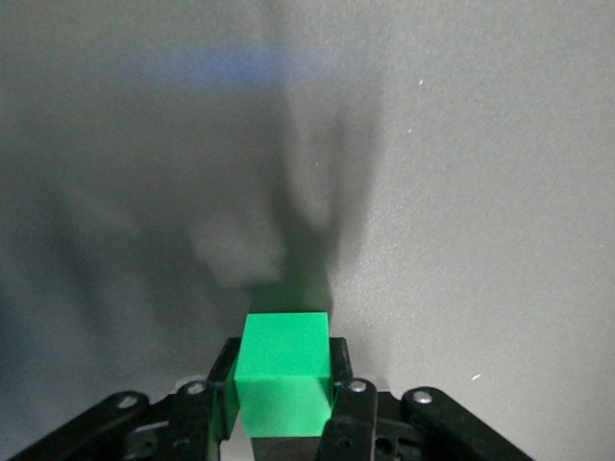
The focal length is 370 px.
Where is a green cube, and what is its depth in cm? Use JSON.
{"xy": [282, 374], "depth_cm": 12.7}
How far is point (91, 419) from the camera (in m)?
0.10
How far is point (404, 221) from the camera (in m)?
0.15
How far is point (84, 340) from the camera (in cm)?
16.7
